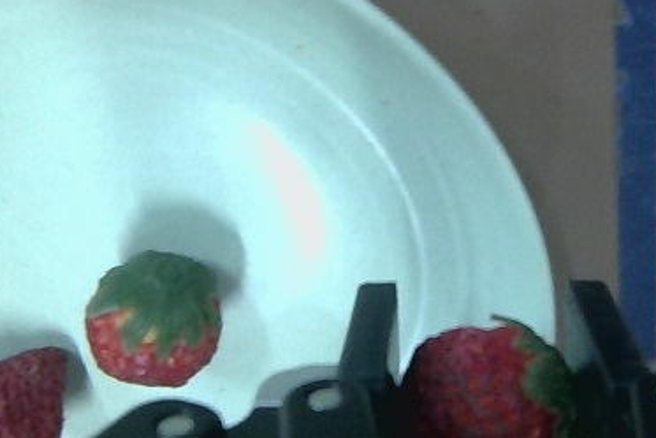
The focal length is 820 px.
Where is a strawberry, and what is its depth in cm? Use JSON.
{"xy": [153, 324], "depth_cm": 19.9}
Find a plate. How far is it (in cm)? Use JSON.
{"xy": [99, 74], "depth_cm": 19.8}
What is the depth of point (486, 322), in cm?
20.6
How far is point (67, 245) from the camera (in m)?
0.219
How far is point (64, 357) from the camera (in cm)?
23.4
